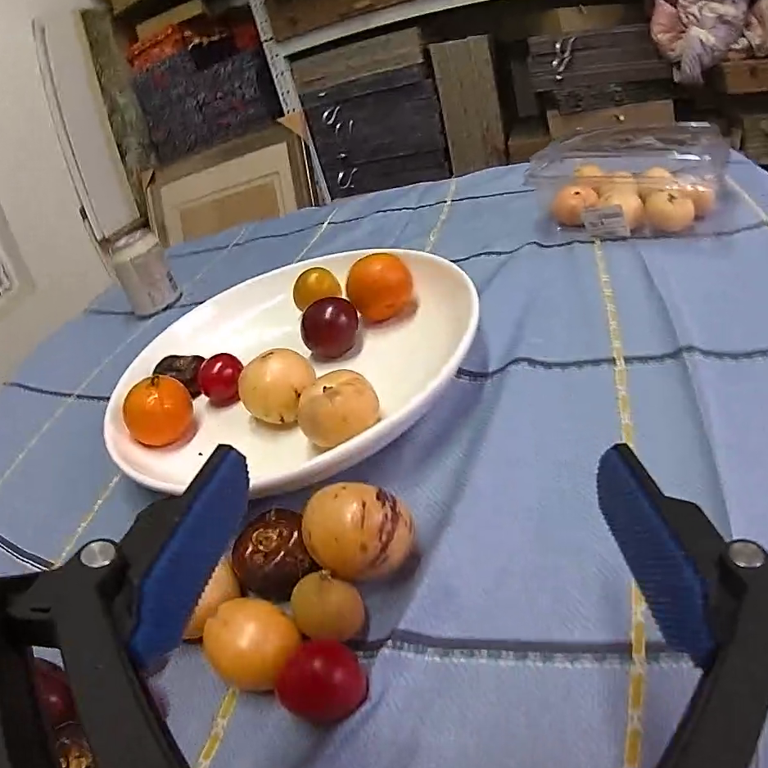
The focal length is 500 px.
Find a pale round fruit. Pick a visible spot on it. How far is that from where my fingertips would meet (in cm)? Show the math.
Where the fingertips would meet: pixel (425, 457), depth ≈ 12.9 cm
Pale round fruit: pixel (272, 384), depth ≈ 27.1 cm
Forward = object depth - fingertip depth = 27.1 - 12.9 = 14.2 cm
Right of the fingertips ≈ -8.4 cm
Down from the fingertips ≈ 0.0 cm
Straight-line distance = √(forward² + right² + down²) = √(14.2² + (-8.4)² + 0.0²) = 16.5 cm
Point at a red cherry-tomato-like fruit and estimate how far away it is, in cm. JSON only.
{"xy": [322, 683], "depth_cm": 13.1}
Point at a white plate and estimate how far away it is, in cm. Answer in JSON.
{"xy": [408, 358], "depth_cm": 31.6}
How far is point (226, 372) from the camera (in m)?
0.31
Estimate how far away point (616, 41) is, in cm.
111.0
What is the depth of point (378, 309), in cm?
35.0
